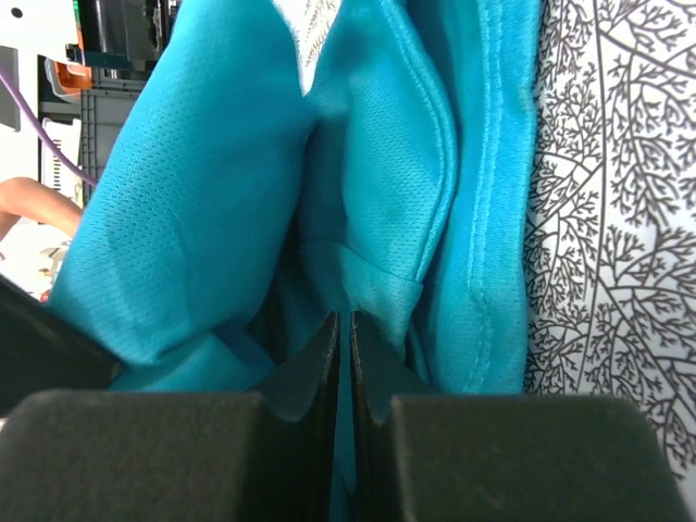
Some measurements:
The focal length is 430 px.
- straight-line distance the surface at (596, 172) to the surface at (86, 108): 2.557 metres.
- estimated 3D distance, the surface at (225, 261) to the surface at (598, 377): 0.095 metres.
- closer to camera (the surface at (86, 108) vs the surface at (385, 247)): The surface at (385, 247).
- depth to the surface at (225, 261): 0.122 metres.
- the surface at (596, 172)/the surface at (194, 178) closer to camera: The surface at (596, 172).
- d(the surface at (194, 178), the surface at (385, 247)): 0.053 metres.
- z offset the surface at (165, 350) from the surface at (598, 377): 0.038 metres.
